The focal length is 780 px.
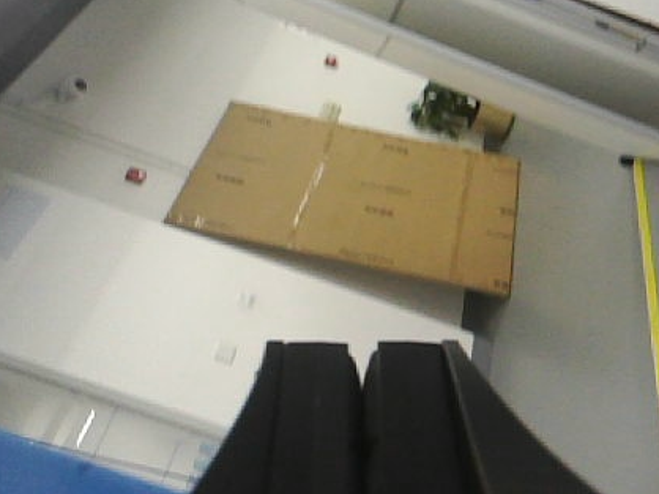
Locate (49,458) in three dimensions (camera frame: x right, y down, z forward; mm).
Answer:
(-110, 83, 321)

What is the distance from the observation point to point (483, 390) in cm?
10.9

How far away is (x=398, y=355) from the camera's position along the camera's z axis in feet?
0.366

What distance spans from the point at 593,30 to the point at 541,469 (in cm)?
251.2

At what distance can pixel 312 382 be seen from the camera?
0.341 feet

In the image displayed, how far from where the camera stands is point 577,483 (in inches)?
3.41

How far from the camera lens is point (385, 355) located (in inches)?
4.45

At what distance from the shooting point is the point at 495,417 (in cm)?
9.8

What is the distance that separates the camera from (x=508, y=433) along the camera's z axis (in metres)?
0.094

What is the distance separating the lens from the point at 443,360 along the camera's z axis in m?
0.112

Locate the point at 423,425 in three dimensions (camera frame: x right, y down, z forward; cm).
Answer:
(1.2, 2.2, 9.8)

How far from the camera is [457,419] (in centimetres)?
9.9

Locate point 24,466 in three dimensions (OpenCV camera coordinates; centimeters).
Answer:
(-11.9, 8.5, 31.9)
